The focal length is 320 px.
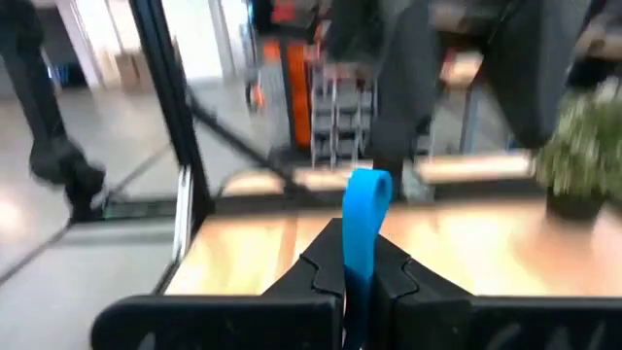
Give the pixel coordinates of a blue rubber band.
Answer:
(368, 208)

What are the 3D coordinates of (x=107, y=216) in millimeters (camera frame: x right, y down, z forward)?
(-409, 78, 621)

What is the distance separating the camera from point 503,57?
0.428ft

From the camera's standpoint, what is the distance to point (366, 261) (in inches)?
2.75

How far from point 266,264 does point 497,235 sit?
0.366 metres

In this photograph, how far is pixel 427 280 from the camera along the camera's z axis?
0.063 meters

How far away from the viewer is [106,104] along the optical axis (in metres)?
5.318

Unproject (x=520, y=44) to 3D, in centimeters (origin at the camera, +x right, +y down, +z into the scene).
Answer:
(8.1, -5.2, 12.1)

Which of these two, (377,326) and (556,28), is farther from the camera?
(556,28)

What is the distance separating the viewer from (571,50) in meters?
0.111

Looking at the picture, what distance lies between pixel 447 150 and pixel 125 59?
5.407 metres

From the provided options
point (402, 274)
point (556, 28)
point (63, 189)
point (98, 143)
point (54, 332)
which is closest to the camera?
point (402, 274)

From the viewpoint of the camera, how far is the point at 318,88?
2.074 meters

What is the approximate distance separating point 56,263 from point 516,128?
2.398 m

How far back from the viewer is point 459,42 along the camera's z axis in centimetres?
14.7

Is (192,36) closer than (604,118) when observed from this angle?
No

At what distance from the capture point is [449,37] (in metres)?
0.146

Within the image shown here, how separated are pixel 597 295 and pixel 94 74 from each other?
21.514ft
